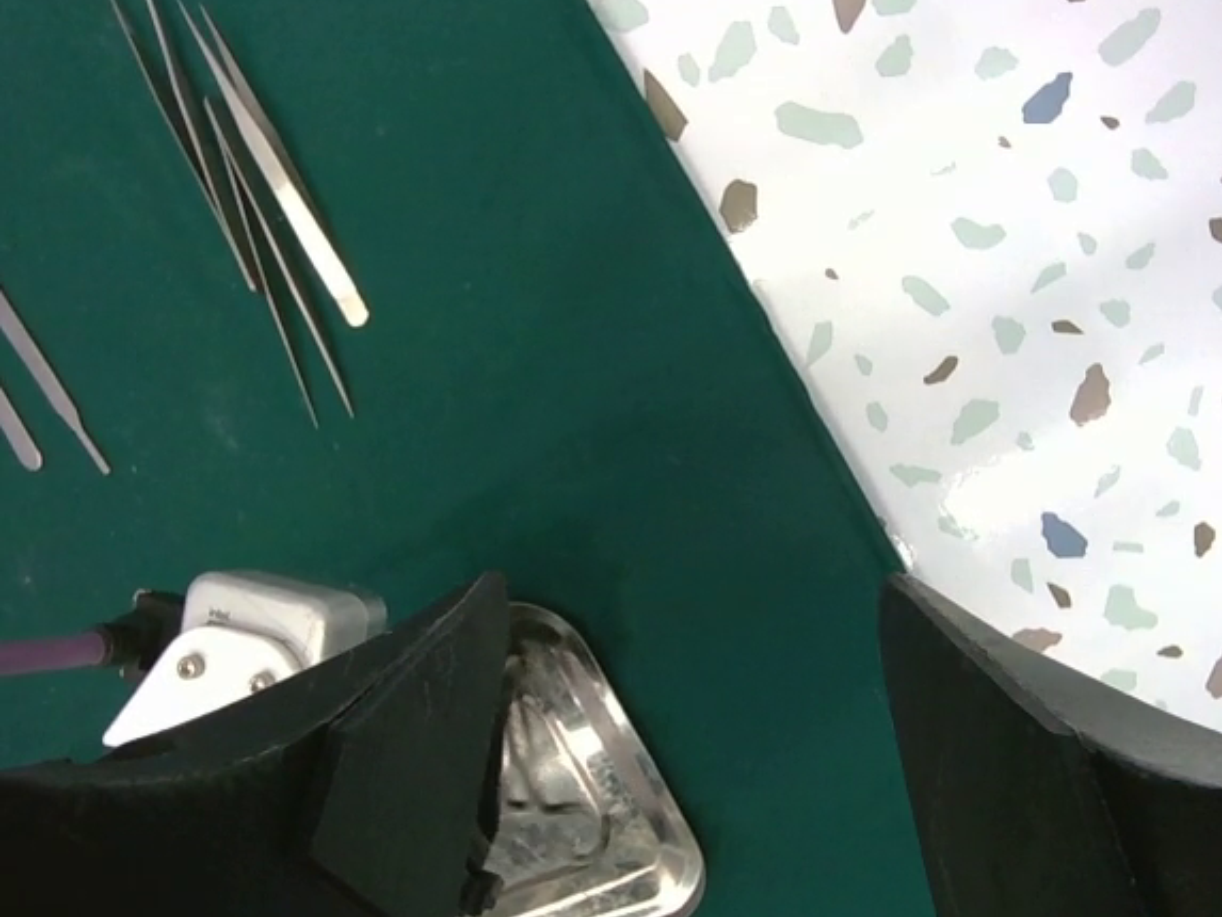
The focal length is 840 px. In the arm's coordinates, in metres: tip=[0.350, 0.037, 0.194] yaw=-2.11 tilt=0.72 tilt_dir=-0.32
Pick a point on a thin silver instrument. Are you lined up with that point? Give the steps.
Thin silver instrument: pixel (11, 327)
Spot straight below the gripper: (785, 460)
Offset right in the picture ≈ -0.341 m
Offset up in the picture ≈ 0.054 m
Picture right, in the arm's axes = (cos(yaw), sin(yaw)) = (cos(-2.11), sin(-2.11)) = (-0.513, -0.858)
Picture up, in the arm's axes = (-sin(yaw), cos(yaw)) = (0.858, -0.513)
Move = offset right · picture right + offset up · picture up = -0.341 · (-0.513, -0.858) + 0.054 · (0.858, -0.513) = (0.221, 0.265) m
New position = tip + move = (0.350, 0.037) + (0.221, 0.265) = (0.571, 0.302) m
Distance to move = √(0.221² + 0.265²) = 0.345 m
Lined up (within 0.02 m)? 0.345 ≥ 0.02, so no
